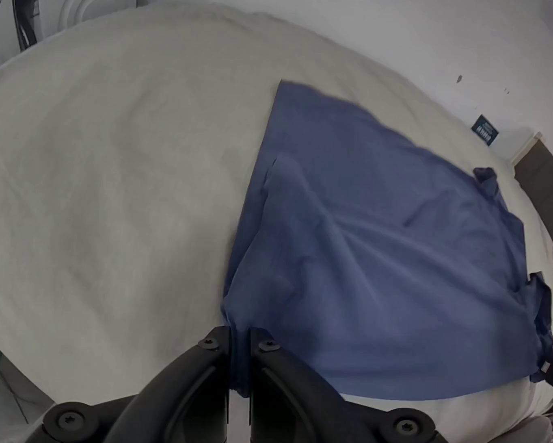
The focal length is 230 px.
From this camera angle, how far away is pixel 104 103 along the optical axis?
17.8 centimetres

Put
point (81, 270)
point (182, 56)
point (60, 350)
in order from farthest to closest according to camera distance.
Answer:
point (182, 56), point (81, 270), point (60, 350)

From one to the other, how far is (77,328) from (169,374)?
7.8 centimetres

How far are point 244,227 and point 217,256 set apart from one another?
0.096 ft

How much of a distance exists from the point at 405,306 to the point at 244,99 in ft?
0.865

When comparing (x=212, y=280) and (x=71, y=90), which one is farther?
(x=71, y=90)

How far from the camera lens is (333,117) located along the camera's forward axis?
0.916ft

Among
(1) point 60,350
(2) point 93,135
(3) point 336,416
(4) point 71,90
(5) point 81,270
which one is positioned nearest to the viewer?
(3) point 336,416

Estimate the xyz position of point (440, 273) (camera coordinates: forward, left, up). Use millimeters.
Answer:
(194, -167, -50)

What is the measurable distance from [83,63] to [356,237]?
1.457ft

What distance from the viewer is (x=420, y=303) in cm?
17.5

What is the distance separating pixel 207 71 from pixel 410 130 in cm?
35.0

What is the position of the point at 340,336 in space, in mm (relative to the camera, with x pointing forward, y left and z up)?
(142, -45, -77)

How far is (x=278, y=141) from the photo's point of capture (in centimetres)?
21.8

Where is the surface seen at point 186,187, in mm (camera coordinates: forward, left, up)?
(155, 63, 24)

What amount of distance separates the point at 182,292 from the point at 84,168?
0.127 meters

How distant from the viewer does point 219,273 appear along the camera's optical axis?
0.131 metres

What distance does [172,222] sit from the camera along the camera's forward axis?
13.8 centimetres

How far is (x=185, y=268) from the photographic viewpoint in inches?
4.95

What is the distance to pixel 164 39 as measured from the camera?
0.996 ft

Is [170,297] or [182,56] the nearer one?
[170,297]

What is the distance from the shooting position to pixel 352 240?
181 millimetres

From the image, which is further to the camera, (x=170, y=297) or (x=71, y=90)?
(x=71, y=90)
